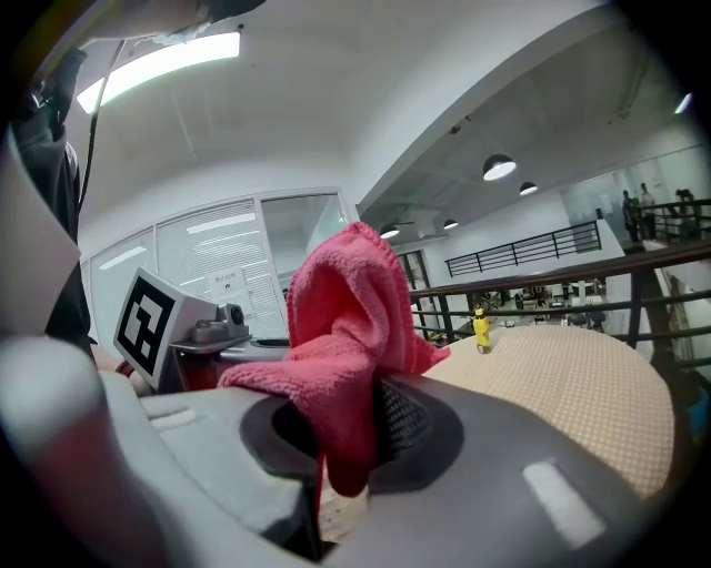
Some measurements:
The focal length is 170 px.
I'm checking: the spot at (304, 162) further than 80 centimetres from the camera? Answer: Yes
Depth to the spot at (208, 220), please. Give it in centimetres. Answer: 140.9
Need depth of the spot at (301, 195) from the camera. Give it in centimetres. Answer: 185.4
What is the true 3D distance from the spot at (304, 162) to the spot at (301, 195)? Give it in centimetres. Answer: 55.1
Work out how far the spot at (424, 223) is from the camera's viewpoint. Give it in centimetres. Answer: 548.1
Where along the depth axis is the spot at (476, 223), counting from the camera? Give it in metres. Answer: 6.262
